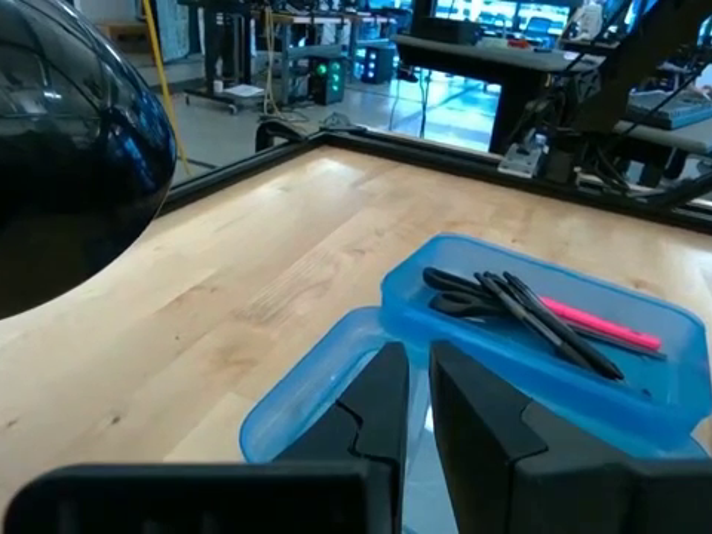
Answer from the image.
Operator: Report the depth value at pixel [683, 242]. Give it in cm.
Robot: Approx. 59.1 centimeters
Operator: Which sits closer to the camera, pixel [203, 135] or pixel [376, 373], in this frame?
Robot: Pixel [376, 373]
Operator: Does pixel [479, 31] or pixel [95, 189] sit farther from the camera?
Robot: Pixel [479, 31]
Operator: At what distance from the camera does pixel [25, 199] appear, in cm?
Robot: Approx. 15.8 centimeters
